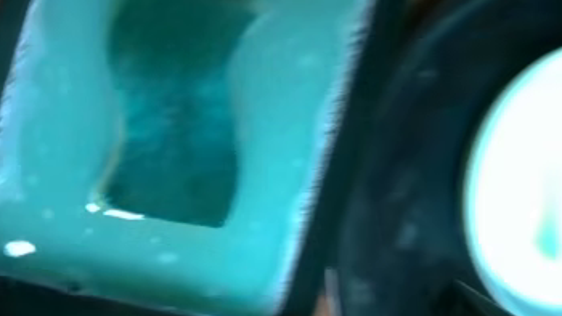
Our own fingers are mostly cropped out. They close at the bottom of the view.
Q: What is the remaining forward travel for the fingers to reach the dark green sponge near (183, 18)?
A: 19.4 cm
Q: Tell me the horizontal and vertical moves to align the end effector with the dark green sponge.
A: left: 2.0 cm, up: 0.3 cm
